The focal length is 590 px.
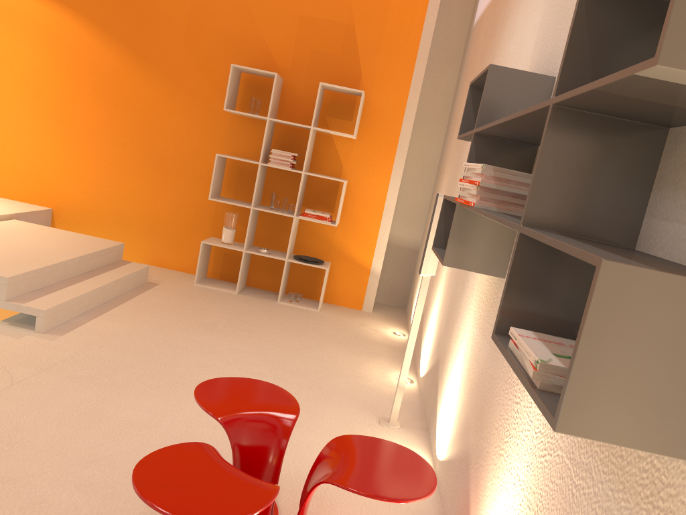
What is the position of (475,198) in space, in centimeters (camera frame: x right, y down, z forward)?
(45, -20, 201)

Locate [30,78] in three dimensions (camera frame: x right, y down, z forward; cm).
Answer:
(-298, -171, 567)

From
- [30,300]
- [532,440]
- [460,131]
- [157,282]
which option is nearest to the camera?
[532,440]

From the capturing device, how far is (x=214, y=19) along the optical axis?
18.0ft

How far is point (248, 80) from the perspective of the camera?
5558 mm

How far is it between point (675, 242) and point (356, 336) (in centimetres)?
388

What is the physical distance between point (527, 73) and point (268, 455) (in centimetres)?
169

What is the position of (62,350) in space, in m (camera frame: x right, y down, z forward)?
(-1.61, 0.53, 3.42)

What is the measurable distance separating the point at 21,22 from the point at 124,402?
4.41m

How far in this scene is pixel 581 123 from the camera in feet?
4.14

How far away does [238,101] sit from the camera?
18.3 ft

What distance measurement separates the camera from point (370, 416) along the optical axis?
3401 mm

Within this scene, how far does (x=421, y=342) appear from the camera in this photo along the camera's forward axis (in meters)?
4.38

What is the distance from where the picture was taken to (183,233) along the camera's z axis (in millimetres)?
5810

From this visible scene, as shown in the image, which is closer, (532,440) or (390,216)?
(532,440)

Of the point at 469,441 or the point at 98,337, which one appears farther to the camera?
the point at 98,337

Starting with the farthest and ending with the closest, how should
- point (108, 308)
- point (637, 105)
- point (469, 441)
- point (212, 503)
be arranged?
point (108, 308) > point (469, 441) > point (212, 503) > point (637, 105)

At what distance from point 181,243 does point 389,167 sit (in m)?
2.15

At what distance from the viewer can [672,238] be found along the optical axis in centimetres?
115

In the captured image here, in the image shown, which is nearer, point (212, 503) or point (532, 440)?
point (212, 503)

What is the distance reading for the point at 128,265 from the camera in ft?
16.6

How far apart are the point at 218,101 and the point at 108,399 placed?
3434 millimetres

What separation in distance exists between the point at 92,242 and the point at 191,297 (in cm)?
94
